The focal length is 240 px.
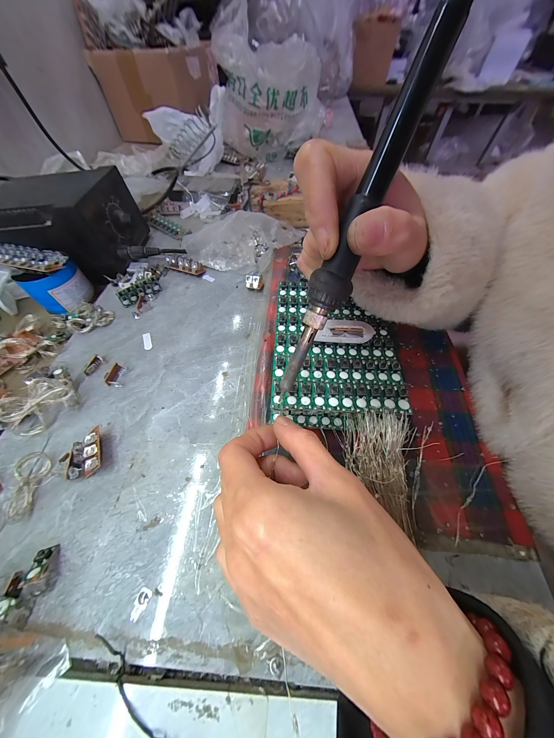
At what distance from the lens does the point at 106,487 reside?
6.81 inches

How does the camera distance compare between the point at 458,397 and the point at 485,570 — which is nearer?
the point at 485,570

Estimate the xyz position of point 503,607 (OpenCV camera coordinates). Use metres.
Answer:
(0.085, 0.090, 0.088)

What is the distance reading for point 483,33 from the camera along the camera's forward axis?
3.291ft

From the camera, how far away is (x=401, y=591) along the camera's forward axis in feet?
0.246

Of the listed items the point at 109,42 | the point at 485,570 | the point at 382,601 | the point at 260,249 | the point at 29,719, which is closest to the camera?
the point at 382,601

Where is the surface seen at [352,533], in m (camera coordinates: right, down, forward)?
(0.027, 0.059, 0.084)

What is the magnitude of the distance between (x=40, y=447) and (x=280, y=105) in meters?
0.634

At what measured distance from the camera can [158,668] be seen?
4.99 inches

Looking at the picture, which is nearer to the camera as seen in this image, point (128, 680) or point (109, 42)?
point (128, 680)

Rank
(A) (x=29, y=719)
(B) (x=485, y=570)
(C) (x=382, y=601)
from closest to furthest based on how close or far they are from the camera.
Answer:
(C) (x=382, y=601)
(A) (x=29, y=719)
(B) (x=485, y=570)

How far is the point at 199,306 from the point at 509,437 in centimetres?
30.2

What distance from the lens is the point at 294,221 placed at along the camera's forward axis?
1.188 ft

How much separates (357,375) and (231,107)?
60.2 centimetres

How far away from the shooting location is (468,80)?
3.439ft

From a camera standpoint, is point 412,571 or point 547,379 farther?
point 547,379

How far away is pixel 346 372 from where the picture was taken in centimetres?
17.5

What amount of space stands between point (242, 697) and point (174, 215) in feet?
1.708

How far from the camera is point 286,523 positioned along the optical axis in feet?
0.273

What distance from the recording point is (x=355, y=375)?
17.4 cm

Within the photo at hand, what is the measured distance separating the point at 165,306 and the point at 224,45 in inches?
20.84

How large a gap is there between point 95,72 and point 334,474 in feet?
2.826

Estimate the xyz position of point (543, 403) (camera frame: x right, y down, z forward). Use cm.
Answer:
(15.4, 2.0, 13.6)
